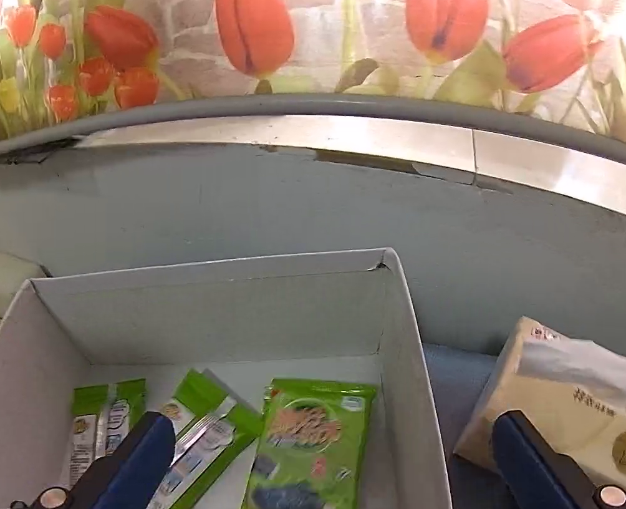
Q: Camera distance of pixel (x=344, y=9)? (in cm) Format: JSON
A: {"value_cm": 23.9}
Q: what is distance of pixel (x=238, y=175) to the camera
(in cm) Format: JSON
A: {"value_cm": 38.2}
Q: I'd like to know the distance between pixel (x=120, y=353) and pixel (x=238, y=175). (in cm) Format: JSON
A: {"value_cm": 20.7}
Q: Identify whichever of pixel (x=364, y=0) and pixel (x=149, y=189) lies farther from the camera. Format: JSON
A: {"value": "pixel (x=149, y=189)"}
